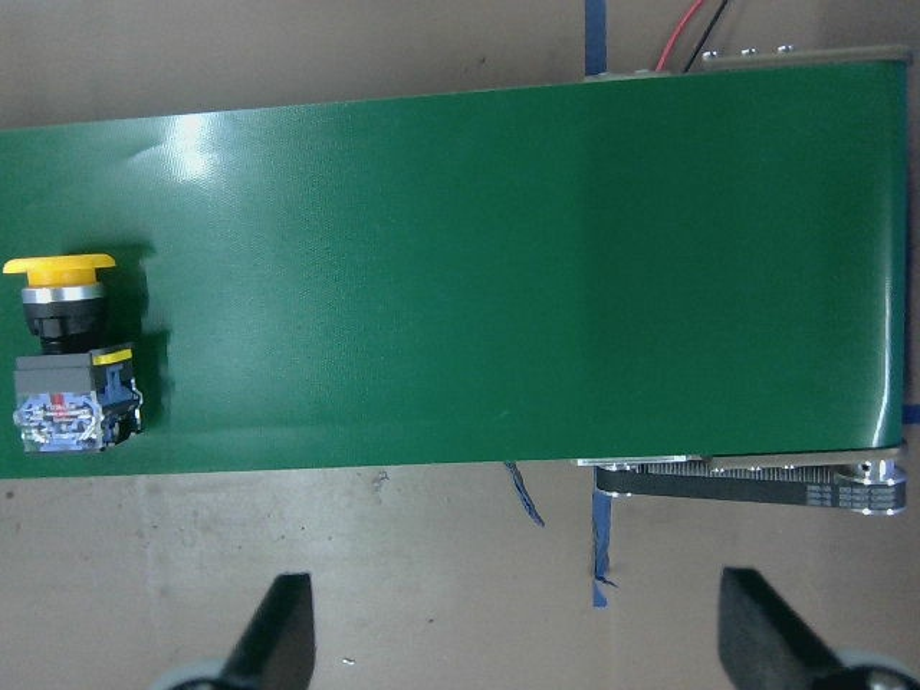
> Current distance from fingertips to the yellow-capped button at 75,269?
22.0 cm
